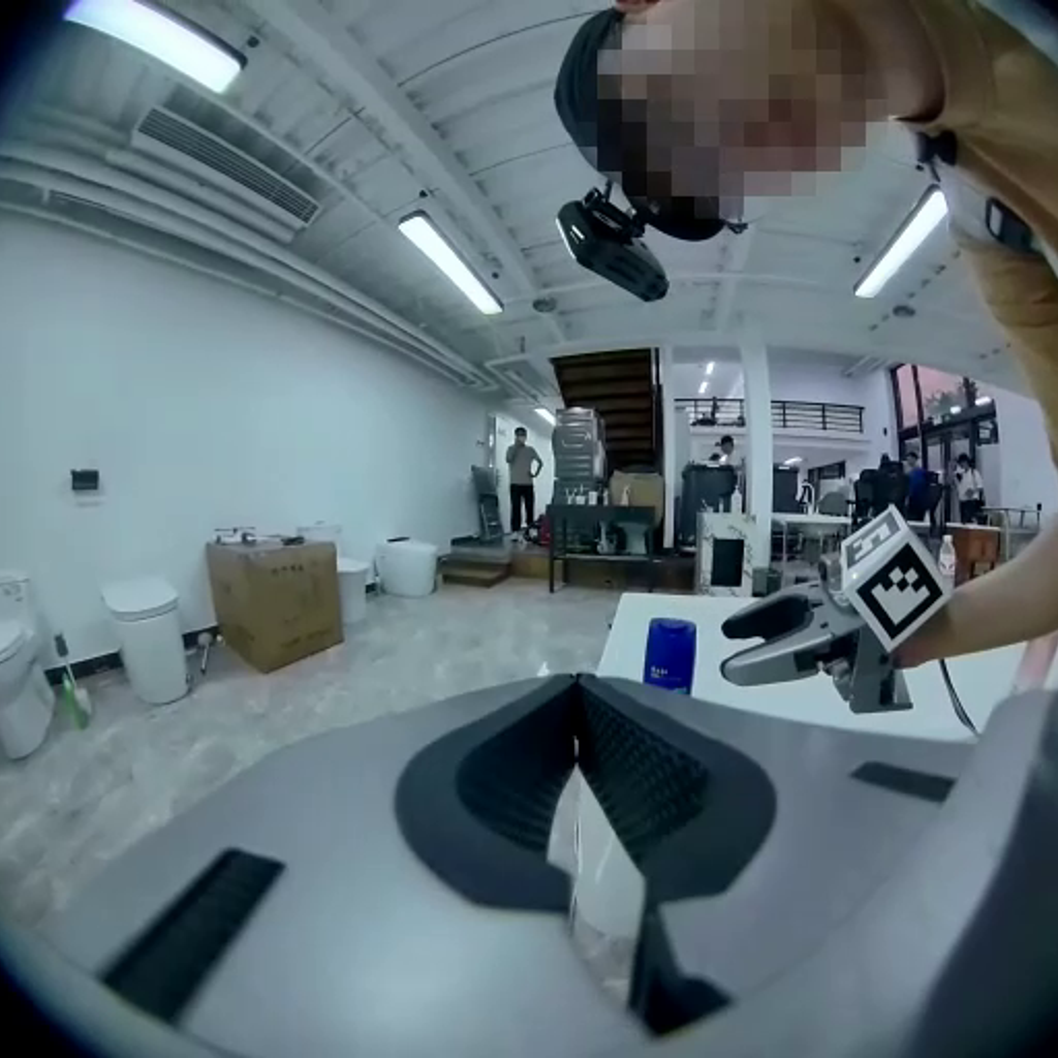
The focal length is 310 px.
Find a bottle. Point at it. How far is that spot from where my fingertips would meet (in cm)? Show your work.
Where the fingertips would meet: at (590, 670), depth ≈ 11.0 cm
Bottle: at (668, 654), depth ≈ 30.6 cm
Ahead = object depth − fingertip depth = 30.6 − 11.0 = 19.6 cm
Right of the fingertips ≈ 9.6 cm
Down from the fingertips ≈ 8.0 cm
Distance = √(ahead² + right² + down²) = √(19.6² + 9.6² + 8.0²) = 23.2 cm
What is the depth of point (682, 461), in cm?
371.7
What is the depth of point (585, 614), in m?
2.416
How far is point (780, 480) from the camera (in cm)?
284.7
